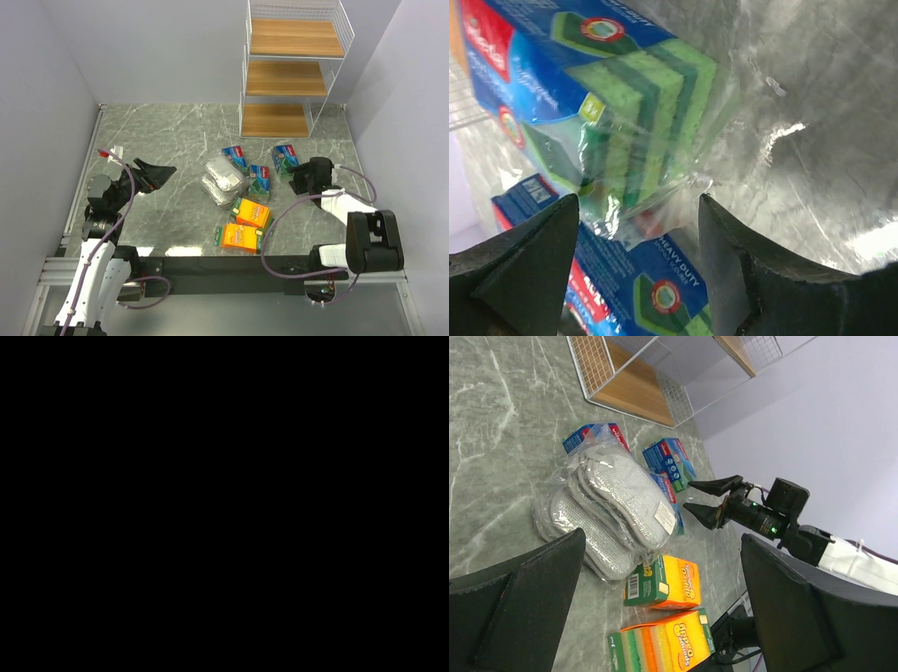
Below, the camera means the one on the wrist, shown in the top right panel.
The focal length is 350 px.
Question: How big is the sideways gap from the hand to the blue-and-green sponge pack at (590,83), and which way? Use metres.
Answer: left by 0.016 metres

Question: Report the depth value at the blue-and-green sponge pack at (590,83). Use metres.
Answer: approx. 0.124 metres

